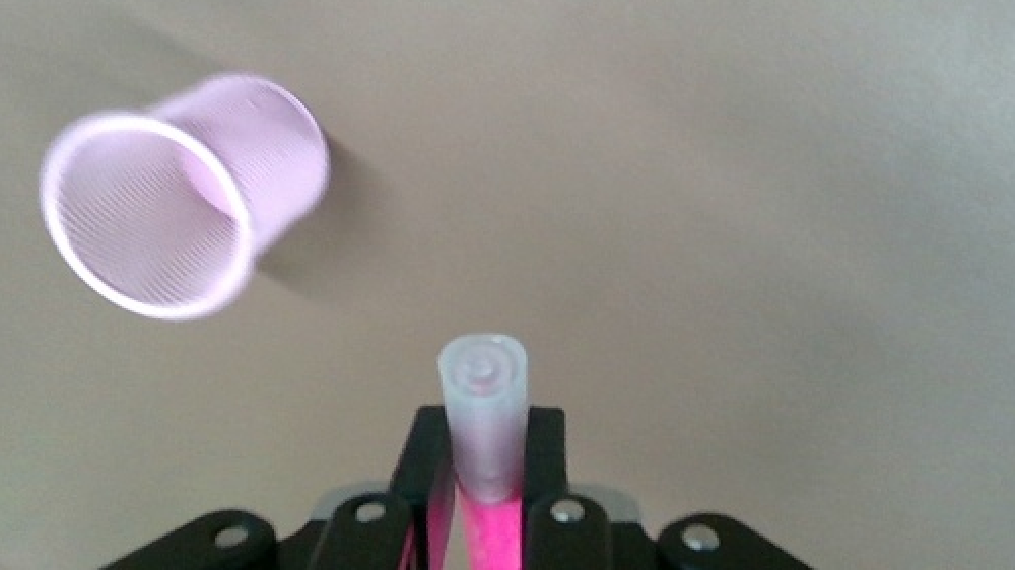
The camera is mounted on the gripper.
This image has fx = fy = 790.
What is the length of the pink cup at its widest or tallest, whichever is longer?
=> 12.7 cm
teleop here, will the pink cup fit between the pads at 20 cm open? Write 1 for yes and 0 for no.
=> 1
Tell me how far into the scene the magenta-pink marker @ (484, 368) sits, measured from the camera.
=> 13.5 cm
